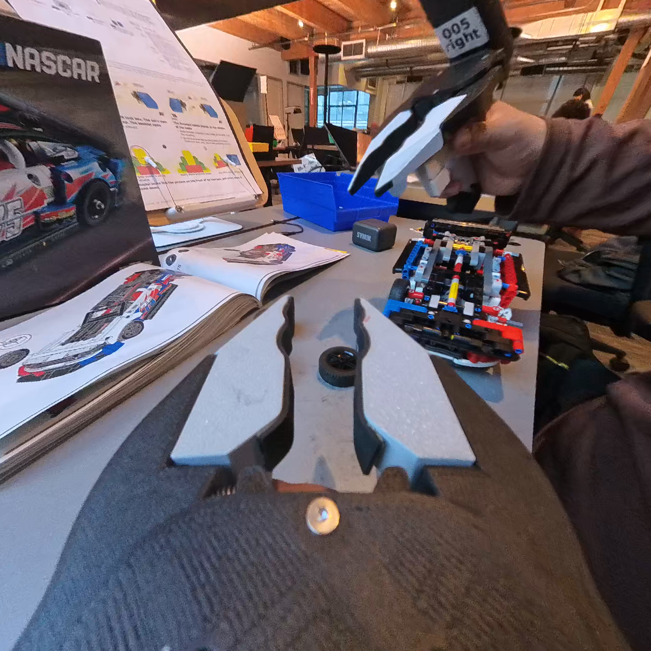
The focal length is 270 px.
Prompt: The surface at (624, 536) is how far from the camera?
Response: 15.8 cm

Prompt: The surface at (28, 366) is how far from the camera?
Response: 23.3 cm

Prompt: The surface at (643, 425) is how far from the camera?
Response: 21.9 cm

Prompt: The surface at (648, 578) is how far from the camera?
Response: 14.3 cm

Prompt: The surface at (173, 178) is how far from the camera?
Response: 48.0 cm

Prompt: The surface at (543, 194) is how far from the camera?
Response: 28.2 cm

Prompt: the depth at the surface at (639, 7)?
Response: 417.3 cm

